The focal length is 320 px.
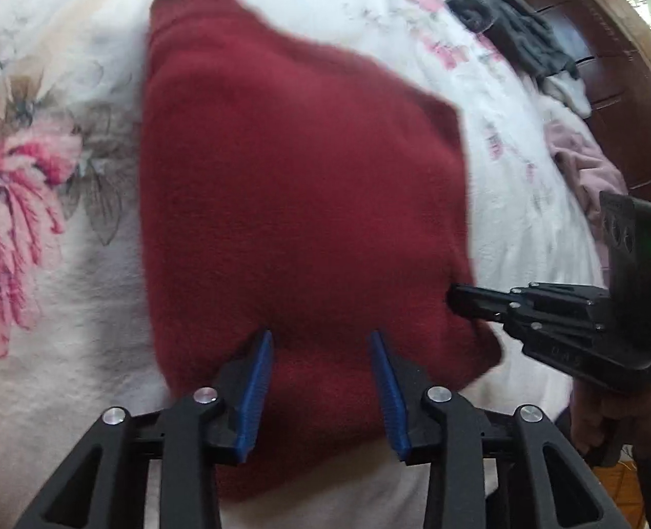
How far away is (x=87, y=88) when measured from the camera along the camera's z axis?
0.410 feet

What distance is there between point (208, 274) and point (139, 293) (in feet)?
0.141

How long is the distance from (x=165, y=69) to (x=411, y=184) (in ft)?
0.524

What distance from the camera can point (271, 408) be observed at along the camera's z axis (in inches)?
4.91

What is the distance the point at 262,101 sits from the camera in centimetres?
13.6

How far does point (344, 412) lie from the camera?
0.141 m

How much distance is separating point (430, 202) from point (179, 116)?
15.7cm

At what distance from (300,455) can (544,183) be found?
1.949 feet

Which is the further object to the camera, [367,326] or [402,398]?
[367,326]

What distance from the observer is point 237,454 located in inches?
2.50

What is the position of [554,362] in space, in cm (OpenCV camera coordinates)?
(12.2, 5.3, 13.0)

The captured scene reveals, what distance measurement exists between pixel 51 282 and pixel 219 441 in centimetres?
11.4

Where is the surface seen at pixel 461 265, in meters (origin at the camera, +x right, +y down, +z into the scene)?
(0.094, 0.001, 0.204)

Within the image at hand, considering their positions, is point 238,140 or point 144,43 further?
point 144,43

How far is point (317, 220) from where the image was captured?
0.468ft

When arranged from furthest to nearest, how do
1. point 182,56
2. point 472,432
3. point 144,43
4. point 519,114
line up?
1. point 519,114
2. point 144,43
3. point 182,56
4. point 472,432

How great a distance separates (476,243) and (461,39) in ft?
1.587

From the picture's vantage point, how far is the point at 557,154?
1.911 ft

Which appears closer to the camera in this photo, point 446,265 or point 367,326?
point 367,326

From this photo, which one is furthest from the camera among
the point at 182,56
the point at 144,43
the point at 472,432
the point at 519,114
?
the point at 519,114

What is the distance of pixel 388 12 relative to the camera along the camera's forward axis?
369 millimetres

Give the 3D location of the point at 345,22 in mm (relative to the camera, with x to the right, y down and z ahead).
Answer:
(25, -290, 297)

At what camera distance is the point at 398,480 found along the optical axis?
0.594ft
